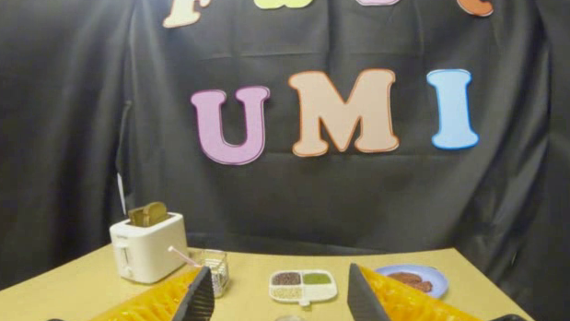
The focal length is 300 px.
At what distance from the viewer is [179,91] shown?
1.10m

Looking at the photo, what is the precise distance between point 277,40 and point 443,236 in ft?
3.15

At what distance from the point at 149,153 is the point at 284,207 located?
1.931ft

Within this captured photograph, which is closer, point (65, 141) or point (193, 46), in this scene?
point (65, 141)

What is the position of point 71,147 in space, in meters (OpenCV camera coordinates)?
(-0.768, -0.049, 0.889)

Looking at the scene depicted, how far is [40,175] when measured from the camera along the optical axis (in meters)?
0.75

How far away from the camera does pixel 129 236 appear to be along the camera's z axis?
2.015 feet

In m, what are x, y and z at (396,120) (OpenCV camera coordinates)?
(0.358, -0.146, 0.917)

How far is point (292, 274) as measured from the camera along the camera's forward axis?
2.379 ft

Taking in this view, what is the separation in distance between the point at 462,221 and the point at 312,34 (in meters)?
0.89

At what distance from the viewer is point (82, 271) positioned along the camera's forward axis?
25.85 inches

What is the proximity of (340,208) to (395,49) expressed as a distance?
0.65 m

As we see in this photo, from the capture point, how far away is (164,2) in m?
1.11

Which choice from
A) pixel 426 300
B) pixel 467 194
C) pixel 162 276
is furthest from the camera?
pixel 467 194

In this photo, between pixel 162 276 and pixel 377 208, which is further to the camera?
pixel 377 208

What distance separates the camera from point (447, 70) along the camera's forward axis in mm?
863

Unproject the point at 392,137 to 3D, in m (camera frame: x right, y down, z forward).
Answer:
(0.343, -0.081, 0.918)

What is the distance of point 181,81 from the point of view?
1.10 metres

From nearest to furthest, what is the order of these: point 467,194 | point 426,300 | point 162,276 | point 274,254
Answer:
1. point 426,300
2. point 162,276
3. point 467,194
4. point 274,254

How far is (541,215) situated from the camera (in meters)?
0.74

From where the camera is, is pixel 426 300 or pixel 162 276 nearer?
pixel 426 300

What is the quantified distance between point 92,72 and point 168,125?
0.41m

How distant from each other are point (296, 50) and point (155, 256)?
0.86m
